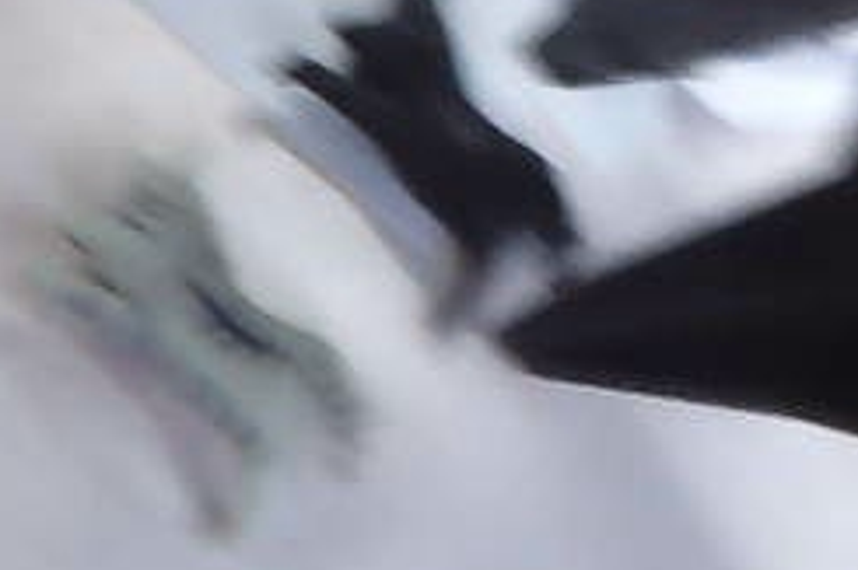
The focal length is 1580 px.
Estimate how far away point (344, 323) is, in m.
0.259
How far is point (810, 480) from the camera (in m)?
0.293
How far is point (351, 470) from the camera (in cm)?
25.5
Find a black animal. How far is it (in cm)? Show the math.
Pixel: (485, 187)
Edge pixels: (355, 22), (500, 253)
Apparent size = sqrt((500 - 355)^2 + (253 - 22)^2) = 273 px
Physical size: about 4.7 cm
Depth = focal length * physical size / apparent size = 1580 * 4.7 / 273 = 27.2 cm
